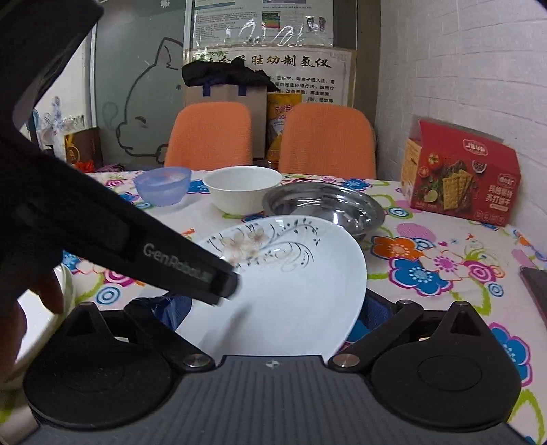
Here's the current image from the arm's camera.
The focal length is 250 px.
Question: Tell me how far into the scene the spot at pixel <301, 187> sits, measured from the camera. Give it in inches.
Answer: 13.7 inches, roughly.

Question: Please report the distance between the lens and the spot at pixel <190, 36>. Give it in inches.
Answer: Its depth is about 43.8 inches.

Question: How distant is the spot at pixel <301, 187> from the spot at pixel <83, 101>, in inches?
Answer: About 76.3 inches, straight-line.

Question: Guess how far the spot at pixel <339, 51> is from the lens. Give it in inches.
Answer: About 43.2 inches.

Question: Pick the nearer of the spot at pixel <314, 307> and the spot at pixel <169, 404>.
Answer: The spot at pixel <169, 404>, by the look of it.

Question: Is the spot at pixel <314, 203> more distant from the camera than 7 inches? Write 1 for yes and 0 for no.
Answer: 1

